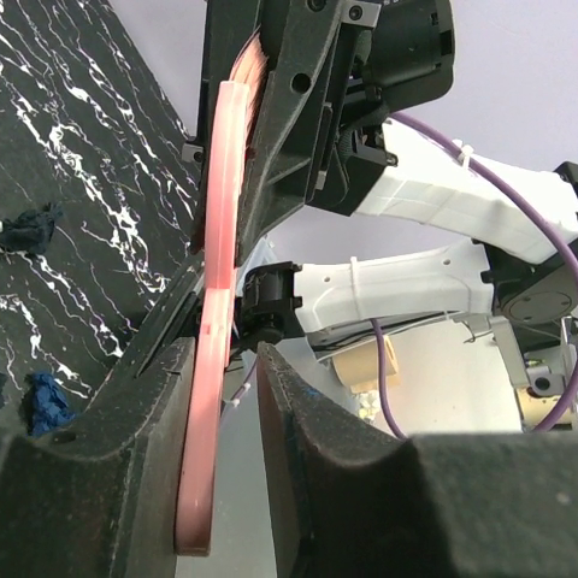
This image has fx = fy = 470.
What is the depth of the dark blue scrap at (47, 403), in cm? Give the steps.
True span ~ 2.8 cm
Edges: (33, 404), (68, 403)
Apparent span = sqrt((68 - 33)**2 + (404 - 403)**2) = 35 px
Depth = focal length * true span / apparent span = 470 * 2.8 / 35 = 37.6 cm
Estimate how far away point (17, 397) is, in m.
0.379
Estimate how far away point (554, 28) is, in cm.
56.0
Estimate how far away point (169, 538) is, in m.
0.096
